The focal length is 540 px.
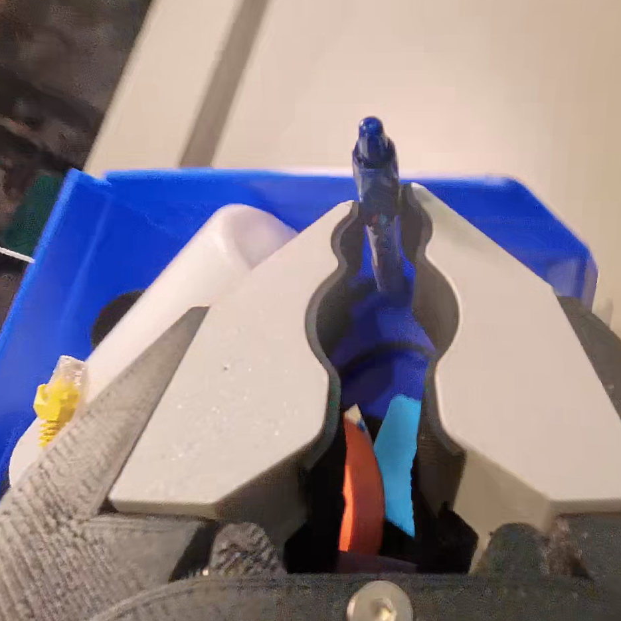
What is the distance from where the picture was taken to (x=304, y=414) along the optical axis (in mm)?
78

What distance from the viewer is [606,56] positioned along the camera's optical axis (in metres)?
0.252

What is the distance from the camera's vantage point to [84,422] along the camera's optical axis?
81 mm

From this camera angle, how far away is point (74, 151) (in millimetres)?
2211

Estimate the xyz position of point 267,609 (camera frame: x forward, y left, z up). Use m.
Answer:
(0.055, 0.003, -0.028)

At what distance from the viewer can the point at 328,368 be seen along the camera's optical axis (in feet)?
0.283

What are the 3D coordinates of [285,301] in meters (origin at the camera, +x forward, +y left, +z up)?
(0.097, 0.004, 0.002)

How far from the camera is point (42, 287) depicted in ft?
1.089

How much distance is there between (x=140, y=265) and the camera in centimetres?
36.8

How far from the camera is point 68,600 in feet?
0.205

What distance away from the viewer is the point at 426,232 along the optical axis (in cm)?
11.3
